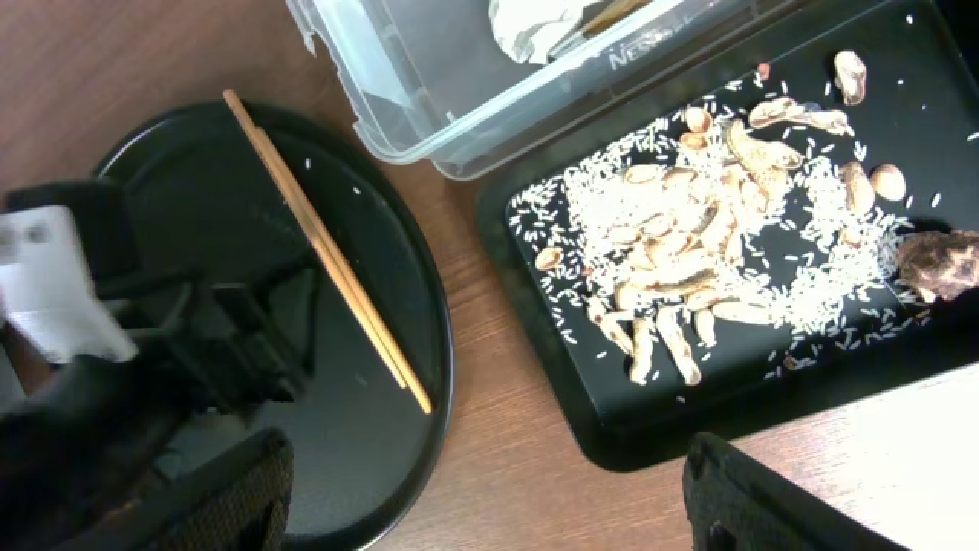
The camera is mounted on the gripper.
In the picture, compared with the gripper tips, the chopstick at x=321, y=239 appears higher.
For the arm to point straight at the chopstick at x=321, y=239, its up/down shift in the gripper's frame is 0.052m down.
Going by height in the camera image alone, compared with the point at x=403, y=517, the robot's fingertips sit higher.
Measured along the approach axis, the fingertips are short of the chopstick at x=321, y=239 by 0.257m.
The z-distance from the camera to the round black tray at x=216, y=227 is 0.389m.
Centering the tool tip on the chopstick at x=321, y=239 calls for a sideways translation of 0.117m to the left.
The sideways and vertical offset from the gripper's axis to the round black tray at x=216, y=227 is 0.214m to the left and 0.057m down.
